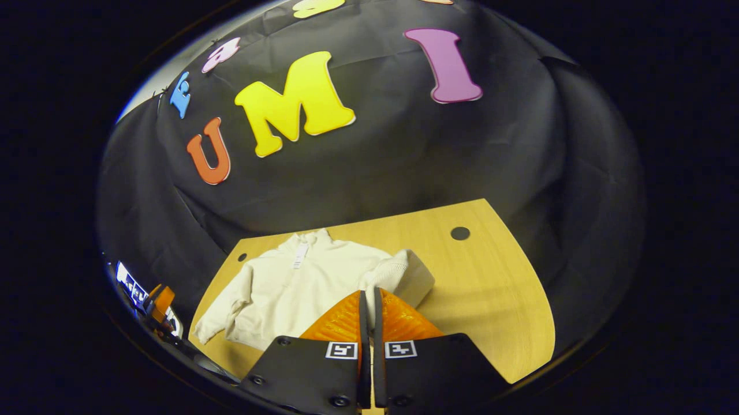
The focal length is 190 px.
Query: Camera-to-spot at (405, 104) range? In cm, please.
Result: Roughly 40.6 cm.
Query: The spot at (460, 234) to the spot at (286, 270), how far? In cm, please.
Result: Somewhere around 51.6 cm.
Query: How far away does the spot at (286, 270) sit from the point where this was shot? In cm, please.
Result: Around 49.3 cm.
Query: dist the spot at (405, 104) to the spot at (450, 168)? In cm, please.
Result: Approximately 25.1 cm.
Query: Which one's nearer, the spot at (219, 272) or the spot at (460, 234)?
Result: The spot at (460, 234) is closer to the camera.
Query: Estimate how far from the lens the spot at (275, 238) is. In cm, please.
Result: About 71.0 cm.
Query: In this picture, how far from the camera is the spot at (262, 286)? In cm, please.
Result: Roughly 45.9 cm from the viewpoint.
